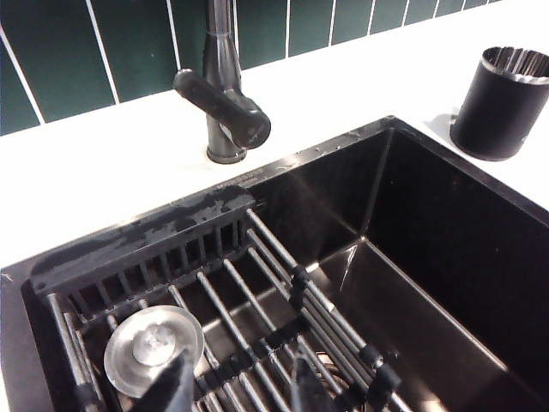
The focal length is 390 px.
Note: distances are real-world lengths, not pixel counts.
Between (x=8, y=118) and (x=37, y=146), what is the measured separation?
36 millimetres

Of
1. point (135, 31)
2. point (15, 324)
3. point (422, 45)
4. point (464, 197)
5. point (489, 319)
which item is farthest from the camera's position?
point (422, 45)

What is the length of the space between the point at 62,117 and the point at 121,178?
85 mm

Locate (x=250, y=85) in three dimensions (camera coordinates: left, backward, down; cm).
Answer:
(4.2, -51.3, -16.0)

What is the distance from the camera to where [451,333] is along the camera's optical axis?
1.753ft

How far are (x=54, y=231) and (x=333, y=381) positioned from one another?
29.9 cm

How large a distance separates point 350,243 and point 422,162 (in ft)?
0.629

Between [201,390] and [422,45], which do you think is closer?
[201,390]

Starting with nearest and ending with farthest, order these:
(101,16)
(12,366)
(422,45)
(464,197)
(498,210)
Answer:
1. (12,366)
2. (101,16)
3. (498,210)
4. (464,197)
5. (422,45)

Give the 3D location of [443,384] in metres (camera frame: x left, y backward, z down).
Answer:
(-0.200, -0.487, 0.221)

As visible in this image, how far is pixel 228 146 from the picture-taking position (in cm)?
44.6

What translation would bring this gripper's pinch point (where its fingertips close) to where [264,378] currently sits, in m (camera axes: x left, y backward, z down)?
(0.006, -0.254, 0.116)

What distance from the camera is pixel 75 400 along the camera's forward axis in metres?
0.281

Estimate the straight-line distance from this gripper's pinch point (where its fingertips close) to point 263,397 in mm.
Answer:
280

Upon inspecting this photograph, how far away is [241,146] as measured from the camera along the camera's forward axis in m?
0.388

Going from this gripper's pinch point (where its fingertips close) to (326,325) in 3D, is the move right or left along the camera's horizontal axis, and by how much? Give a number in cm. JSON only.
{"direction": "right", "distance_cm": 5.0}

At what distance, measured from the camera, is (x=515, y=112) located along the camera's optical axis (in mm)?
435

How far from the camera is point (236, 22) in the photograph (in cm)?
46.4

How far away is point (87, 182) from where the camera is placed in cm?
43.0

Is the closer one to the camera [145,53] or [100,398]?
[100,398]

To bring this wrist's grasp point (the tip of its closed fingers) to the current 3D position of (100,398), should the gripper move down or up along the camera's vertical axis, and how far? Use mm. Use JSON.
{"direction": "down", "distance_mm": 103}

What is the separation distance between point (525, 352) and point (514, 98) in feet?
0.987

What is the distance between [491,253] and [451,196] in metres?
0.081

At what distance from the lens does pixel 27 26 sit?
1.133 feet

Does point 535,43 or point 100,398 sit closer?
point 100,398

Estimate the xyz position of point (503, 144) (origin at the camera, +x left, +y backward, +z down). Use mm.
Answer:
(-264, -466, -74)

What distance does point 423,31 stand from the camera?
26.01 inches
